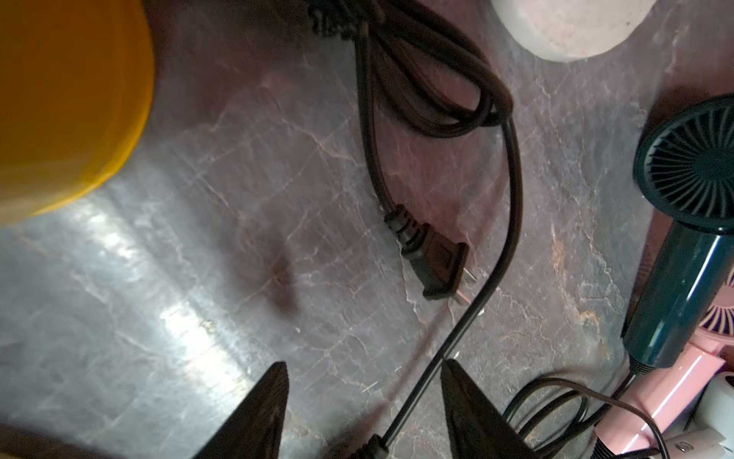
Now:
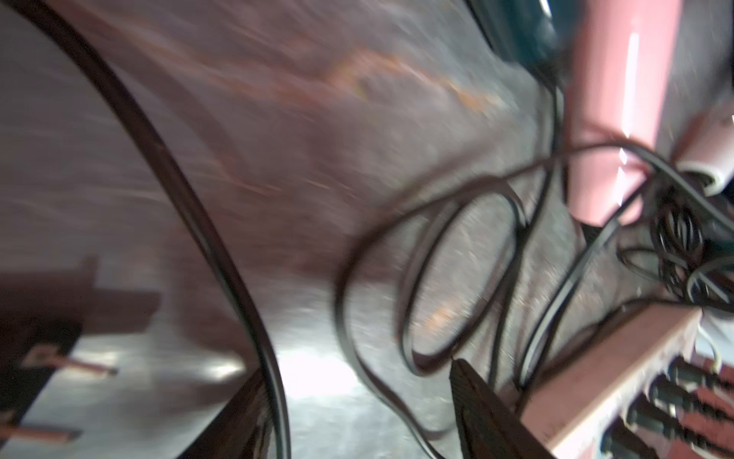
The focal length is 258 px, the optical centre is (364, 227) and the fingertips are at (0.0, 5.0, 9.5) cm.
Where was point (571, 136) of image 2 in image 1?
[622, 397]
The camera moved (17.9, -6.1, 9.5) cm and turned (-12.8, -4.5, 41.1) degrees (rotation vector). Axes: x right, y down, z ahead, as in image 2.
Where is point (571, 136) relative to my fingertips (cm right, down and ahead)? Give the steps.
Same point in image 1: (622, 397)
Lens distortion: small
Corrected for the turn = (622, 397) rotated by (12.8, 4.5, -41.1) degrees = (688, 120)
Parallax in x = 688 − 571 = 117 px
Pixels from centre = 688 − 364 = 324 px
Depth = (focal length × move right − pixels from centre × move ahead) ÷ parallax = (258 × 17.9 − 324 × 9.5) ÷ 117 = (4618.2 − 3078) ÷ 117 = 1540.2 ÷ 117 = 13.2 cm
Right of the camera ≈ 10.7 cm
Down from the camera ≈ -4.4 cm
Offset = (right, down, depth) − fingertips = (10.7, -4.4, 13.2) − (0.0, 5.0, 9.5) = (10.7, -9.4, 3.7) cm
Would the fingertips close on that exact spot? no
